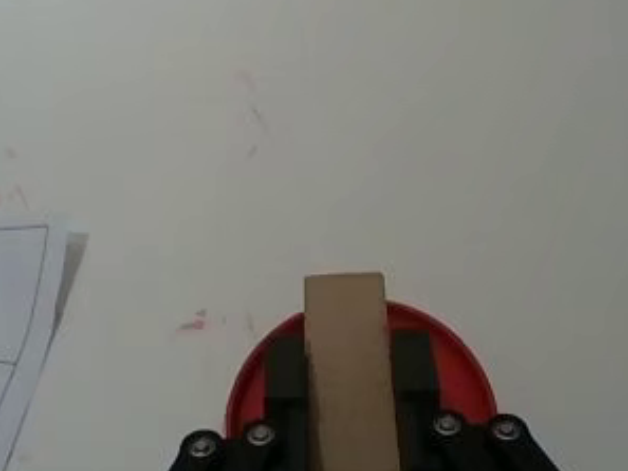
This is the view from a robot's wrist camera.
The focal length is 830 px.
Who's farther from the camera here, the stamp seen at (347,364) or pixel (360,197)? Pixel (360,197).
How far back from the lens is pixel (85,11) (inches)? 11.6 in.
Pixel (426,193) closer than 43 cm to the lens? Yep.
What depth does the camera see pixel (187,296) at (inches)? 9.6 in.
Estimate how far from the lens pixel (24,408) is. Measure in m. 0.229 m.
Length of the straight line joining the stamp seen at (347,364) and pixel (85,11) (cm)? 19.1 cm.
